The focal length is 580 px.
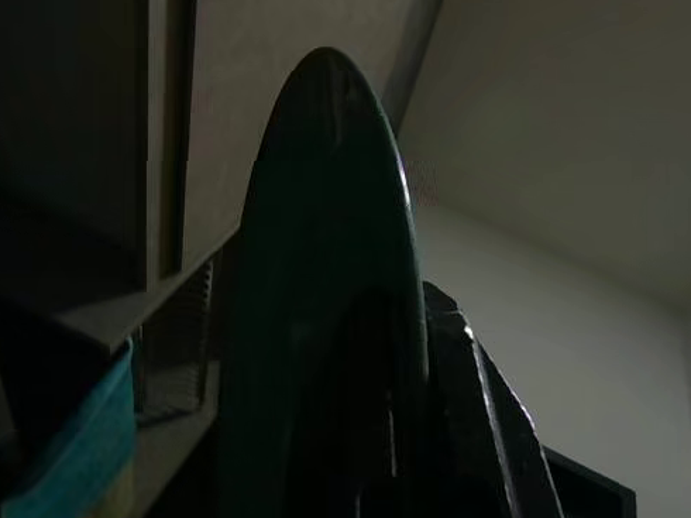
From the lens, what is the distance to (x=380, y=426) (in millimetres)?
70

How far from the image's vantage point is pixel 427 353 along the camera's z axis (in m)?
0.08

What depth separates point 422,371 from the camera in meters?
0.07

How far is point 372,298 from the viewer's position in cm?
8.5

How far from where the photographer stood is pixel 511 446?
6.9 cm

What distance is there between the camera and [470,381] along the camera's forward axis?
73 millimetres

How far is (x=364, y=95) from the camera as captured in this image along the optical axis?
0.358 ft

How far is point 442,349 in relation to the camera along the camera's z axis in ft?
0.26

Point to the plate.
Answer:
(322, 315)
